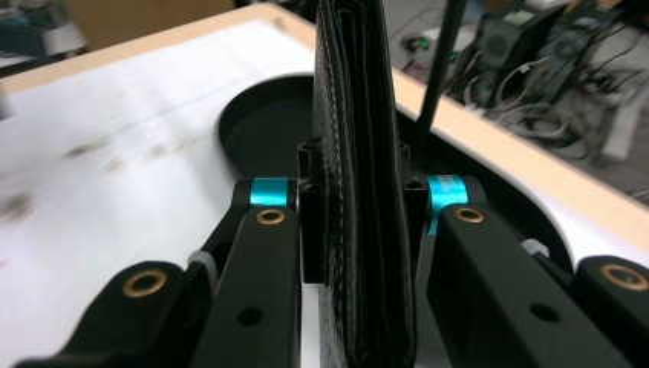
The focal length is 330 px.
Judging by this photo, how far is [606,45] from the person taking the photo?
1614 mm

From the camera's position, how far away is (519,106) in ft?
4.694

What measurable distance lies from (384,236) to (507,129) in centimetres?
148.9

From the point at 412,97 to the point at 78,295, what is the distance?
35.3 centimetres

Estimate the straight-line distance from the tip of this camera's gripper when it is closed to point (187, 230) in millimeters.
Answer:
176

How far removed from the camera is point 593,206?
0.280m

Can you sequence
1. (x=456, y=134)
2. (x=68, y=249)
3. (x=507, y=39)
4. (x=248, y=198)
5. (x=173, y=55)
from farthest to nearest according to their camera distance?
1. (x=507, y=39)
2. (x=173, y=55)
3. (x=456, y=134)
4. (x=68, y=249)
5. (x=248, y=198)

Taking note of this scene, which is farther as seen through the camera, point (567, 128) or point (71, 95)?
point (567, 128)

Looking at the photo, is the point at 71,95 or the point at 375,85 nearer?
the point at 375,85

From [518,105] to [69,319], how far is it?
5.381ft

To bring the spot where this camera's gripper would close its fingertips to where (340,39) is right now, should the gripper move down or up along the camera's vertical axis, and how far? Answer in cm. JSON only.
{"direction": "up", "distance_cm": 4.1}

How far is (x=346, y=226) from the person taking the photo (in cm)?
7.6

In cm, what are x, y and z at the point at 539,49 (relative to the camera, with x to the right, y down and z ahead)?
(88.2, -54.7, 135.0)

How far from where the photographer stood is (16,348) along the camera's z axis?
0.192m

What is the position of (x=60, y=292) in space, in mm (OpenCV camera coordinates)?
(-171, 70, 214)

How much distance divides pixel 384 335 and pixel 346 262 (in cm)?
1.8

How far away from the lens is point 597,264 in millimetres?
62

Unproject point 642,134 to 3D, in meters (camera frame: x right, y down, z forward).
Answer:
(1.290, -0.200, 1.342)

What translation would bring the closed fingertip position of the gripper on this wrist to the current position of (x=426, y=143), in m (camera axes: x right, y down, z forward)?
(0.077, -0.040, 0.168)

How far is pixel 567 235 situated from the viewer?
24.9 centimetres

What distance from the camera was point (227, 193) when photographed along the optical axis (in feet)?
0.887

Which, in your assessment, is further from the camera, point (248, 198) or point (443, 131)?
point (443, 131)

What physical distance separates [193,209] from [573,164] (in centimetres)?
141.6

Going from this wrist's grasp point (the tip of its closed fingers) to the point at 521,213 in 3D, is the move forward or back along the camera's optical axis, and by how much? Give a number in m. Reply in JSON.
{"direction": "forward", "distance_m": 0.125}

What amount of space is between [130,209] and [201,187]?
0.179ft

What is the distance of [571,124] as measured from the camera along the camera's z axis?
4.524 ft

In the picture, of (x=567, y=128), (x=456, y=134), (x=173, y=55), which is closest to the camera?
(x=456, y=134)
